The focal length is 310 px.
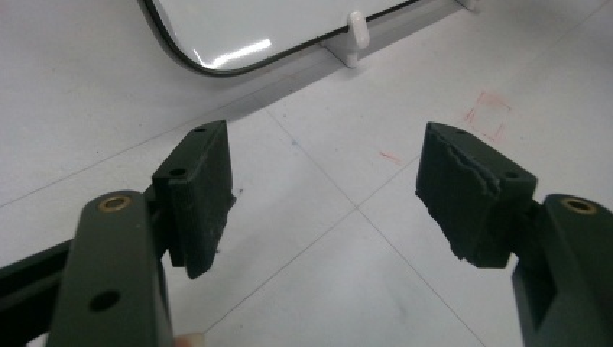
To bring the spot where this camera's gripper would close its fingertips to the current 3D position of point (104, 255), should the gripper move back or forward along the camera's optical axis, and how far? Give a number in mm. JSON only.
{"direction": "back", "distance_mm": 47}

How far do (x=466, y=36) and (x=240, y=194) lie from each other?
0.248 m

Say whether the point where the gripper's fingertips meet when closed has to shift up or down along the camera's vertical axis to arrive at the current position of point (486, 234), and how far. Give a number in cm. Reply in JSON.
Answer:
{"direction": "down", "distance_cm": 2.0}

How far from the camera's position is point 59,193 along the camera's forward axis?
0.138m

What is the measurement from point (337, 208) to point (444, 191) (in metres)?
0.073

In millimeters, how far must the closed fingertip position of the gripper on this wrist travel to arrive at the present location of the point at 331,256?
60

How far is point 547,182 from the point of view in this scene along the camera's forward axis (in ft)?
0.662

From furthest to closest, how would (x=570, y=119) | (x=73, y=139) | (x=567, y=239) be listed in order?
(x=570, y=119), (x=73, y=139), (x=567, y=239)

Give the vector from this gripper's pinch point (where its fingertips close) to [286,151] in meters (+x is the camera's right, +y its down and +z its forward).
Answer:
(-0.016, -0.008, 0.067)

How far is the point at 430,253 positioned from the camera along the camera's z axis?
15.9cm

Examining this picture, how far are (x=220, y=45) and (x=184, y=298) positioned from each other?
116 millimetres

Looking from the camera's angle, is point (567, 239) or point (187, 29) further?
point (187, 29)

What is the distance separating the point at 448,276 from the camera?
0.507 feet

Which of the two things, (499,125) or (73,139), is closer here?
(73,139)

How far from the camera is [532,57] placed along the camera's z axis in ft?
0.922

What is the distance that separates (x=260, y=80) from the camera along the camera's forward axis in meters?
0.199

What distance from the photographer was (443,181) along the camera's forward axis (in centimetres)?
9.5

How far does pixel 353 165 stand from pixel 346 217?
33mm

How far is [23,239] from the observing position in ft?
0.413

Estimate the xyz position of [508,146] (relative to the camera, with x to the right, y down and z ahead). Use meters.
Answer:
(0.137, -0.018, 0.212)

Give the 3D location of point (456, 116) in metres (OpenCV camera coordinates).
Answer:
(0.104, -0.040, 0.218)

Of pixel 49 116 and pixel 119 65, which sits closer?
pixel 49 116

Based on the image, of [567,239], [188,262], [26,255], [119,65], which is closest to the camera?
[567,239]

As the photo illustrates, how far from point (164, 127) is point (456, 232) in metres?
0.147

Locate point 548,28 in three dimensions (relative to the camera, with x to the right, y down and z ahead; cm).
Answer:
(24.5, -14.8, 31.5)

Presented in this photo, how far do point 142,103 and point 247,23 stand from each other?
73mm

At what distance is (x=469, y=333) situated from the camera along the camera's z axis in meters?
0.142
